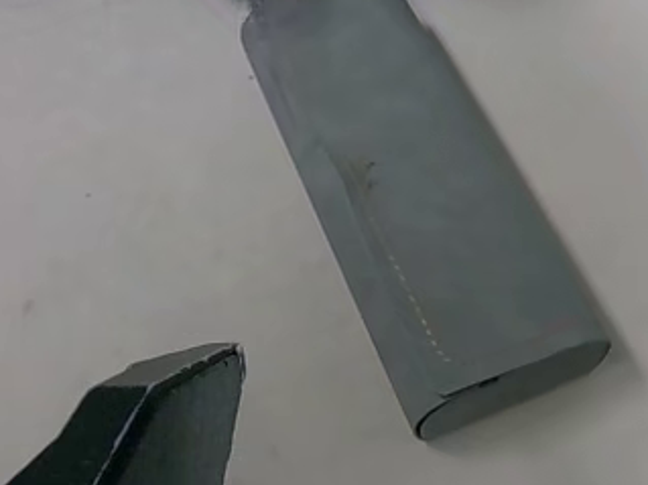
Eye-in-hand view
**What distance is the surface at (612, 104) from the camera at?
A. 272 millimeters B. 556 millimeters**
A. 272 millimeters

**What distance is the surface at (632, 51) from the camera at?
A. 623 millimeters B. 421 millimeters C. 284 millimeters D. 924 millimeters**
C. 284 millimeters

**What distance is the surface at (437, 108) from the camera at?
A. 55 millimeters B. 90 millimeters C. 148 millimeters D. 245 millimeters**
D. 245 millimeters

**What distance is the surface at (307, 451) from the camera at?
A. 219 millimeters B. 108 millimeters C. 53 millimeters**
A. 219 millimeters

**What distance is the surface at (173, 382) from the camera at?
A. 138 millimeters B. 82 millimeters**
B. 82 millimeters

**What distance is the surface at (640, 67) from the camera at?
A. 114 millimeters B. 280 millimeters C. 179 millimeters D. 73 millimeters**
B. 280 millimeters

